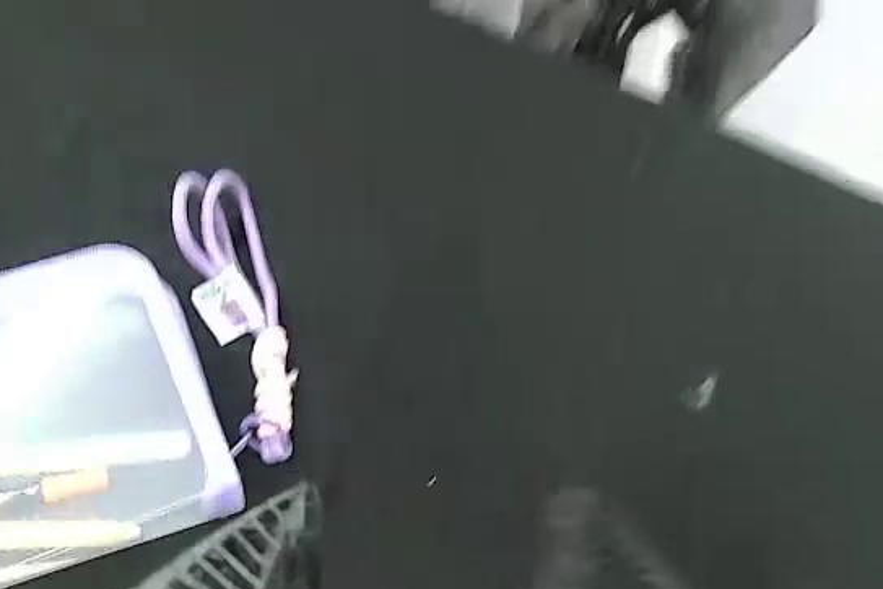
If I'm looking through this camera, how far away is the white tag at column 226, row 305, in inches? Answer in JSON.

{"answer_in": 13.8}

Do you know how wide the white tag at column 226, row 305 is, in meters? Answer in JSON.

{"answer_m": 0.028}

